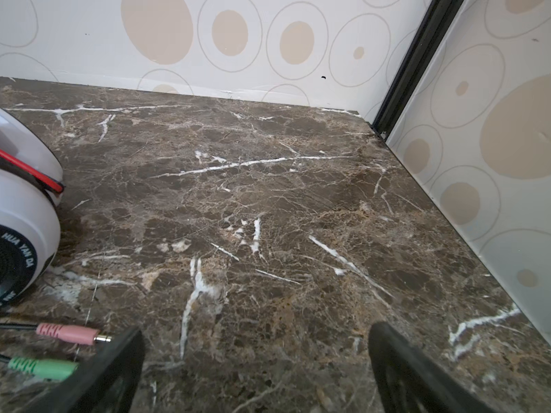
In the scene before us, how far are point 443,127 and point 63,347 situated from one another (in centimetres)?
51.1

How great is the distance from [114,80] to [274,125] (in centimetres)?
28.6

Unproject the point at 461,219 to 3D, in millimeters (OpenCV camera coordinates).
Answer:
(264, 17, 356)

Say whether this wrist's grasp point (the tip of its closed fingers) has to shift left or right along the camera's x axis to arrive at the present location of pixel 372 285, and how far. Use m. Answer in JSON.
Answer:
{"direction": "right", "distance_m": 0.093}

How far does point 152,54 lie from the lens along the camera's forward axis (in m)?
0.36

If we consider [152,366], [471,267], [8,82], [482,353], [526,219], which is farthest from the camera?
[8,82]

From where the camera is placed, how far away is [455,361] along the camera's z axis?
18.4 centimetres

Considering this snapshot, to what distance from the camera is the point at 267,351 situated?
16.1 cm

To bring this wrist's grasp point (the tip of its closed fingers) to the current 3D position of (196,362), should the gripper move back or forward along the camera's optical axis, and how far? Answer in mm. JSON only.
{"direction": "forward", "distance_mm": 53}

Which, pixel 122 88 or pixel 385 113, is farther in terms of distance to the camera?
pixel 385 113

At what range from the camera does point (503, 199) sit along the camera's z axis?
12.19 inches

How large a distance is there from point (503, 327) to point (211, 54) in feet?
1.57

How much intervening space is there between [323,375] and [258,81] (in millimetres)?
416

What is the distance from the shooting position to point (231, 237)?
21.8 centimetres

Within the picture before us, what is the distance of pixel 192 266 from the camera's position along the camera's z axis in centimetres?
19.0

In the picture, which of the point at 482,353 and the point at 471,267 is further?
the point at 471,267

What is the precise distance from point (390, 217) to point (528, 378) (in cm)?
15.0

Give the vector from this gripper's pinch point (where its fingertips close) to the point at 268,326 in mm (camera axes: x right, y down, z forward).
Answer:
(3, 33, 77)

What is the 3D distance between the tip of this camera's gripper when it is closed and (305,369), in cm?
8.8

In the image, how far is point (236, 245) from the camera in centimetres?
21.3

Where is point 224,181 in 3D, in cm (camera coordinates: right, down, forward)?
(-6.1, -2.8, 26.8)

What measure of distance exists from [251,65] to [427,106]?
1.017ft

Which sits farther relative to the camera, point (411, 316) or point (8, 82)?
point (8, 82)

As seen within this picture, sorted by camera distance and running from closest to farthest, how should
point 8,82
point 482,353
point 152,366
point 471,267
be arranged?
point 152,366 < point 482,353 < point 471,267 < point 8,82

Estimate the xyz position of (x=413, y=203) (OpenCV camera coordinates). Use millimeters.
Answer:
(170, -3, 305)

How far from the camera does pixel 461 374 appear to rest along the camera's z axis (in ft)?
0.58

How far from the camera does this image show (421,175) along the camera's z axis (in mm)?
425
